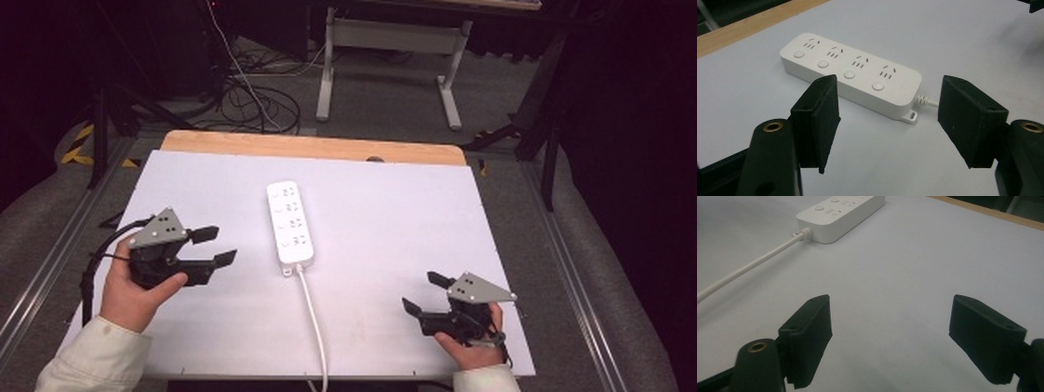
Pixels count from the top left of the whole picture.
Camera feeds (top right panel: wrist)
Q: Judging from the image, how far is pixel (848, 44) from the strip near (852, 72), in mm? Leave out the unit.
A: 112
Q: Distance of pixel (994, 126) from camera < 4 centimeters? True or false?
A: False
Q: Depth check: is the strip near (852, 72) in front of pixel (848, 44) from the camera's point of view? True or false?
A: True
